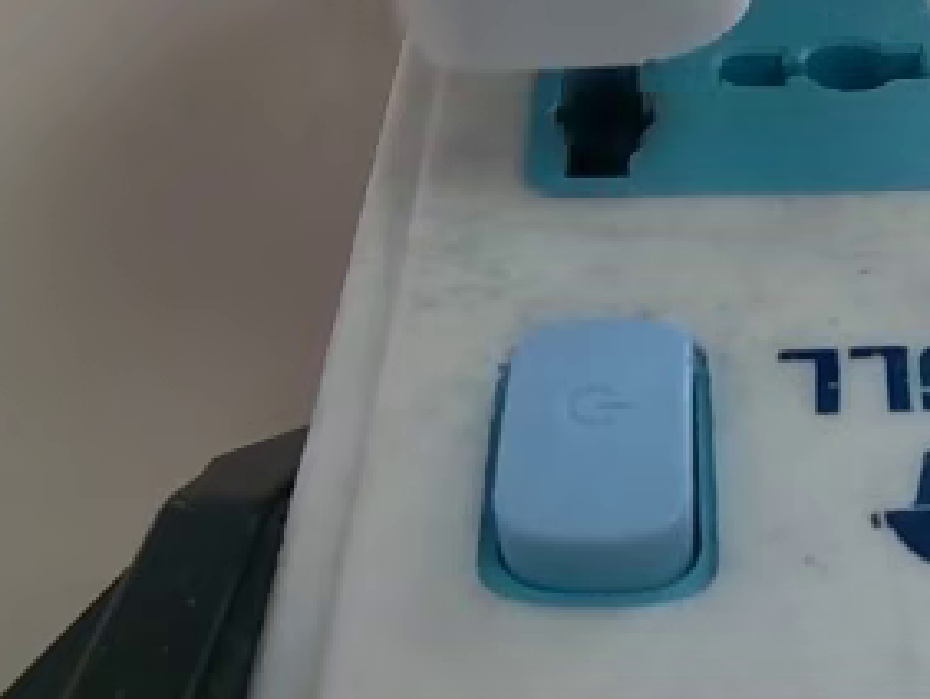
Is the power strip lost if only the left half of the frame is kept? yes
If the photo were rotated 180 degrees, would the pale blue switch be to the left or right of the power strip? right
